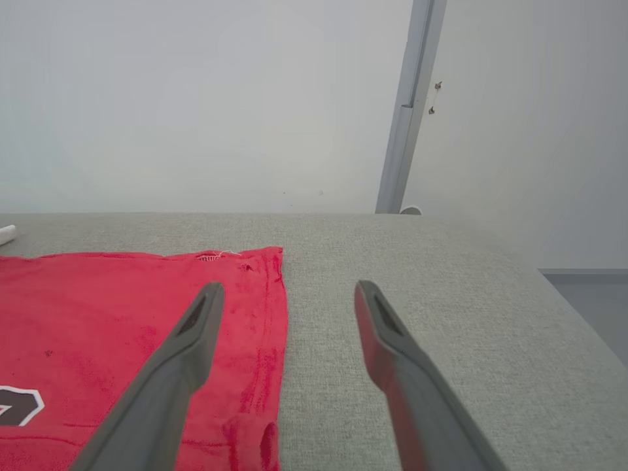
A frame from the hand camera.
Work out which of the vertical post seen at x=406, y=131 and the garment seen at x=60, y=301 is closer to the camera.
Answer:
The garment
Work out which of the spot at x=409, y=441 and the spot at x=441, y=157 is closer to the camera.
Answer:
The spot at x=409, y=441
Work out which of the spot at x=449, y=337 and the spot at x=113, y=364 is closer to the camera.
Answer:
The spot at x=113, y=364
Work out which of the spot at x=537, y=191 and the spot at x=265, y=120 is closer to the camera.
Answer:
The spot at x=265, y=120
i need the depth for the spot at x=235, y=83
Answer:
466 millimeters
How far are the garment seen at x=60, y=301 and the vertical post seen at x=406, y=131 from each other?
Answer:
523 millimeters
How far does the spot at x=441, y=157 sit from the spot at x=537, y=191?
Answer:
232 millimeters
